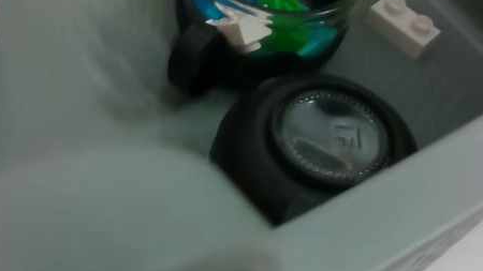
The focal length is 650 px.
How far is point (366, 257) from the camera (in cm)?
7.5
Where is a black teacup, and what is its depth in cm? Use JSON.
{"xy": [311, 142], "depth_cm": 21.7}
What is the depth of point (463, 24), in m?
0.316
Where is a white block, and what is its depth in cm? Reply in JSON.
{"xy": [404, 23], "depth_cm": 30.4}
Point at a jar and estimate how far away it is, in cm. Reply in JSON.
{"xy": [274, 4], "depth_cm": 26.7}
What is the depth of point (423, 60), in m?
0.304
